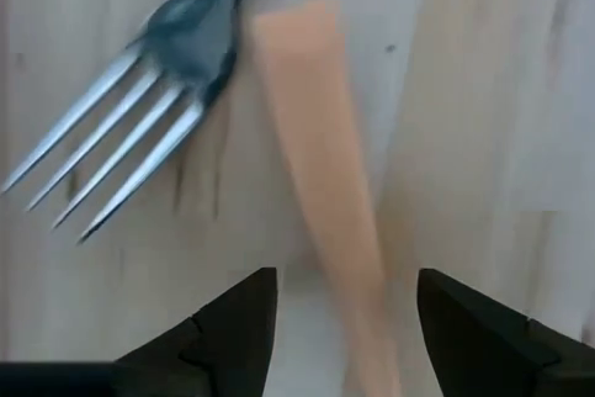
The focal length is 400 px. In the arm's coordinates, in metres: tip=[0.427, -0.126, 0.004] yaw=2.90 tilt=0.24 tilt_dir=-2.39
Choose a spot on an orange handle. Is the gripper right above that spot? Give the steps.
Orange handle: at (324, 191)
Going straight down, the gripper lands at: (337, 275)
Gap right in the picture ≈ -0.004 m
Gap up in the picture ≈ 0.025 m
Picture right, in the arm's axes = (cos(yaw), sin(yaw)) = (cos(2.90), sin(2.90)) = (-0.971, 0.239)
Picture up, in the arm's axes = (-sin(yaw), cos(yaw)) = (-0.239, -0.971)
Move = gap right * picture right + gap up * picture up = -0.004 * (-0.971, 0.239) + 0.025 * (-0.239, -0.971) = (-0.002, -0.025) m
Target = tip + move = (0.427, -0.126) + (-0.002, -0.025) = (0.425, -0.151) m
Distance to move = sqrt((-0.002)^2 + (-0.025)^2) = 0.025 m
Lined up (within 0.02 m)? 0.025 >= 0.02, so no
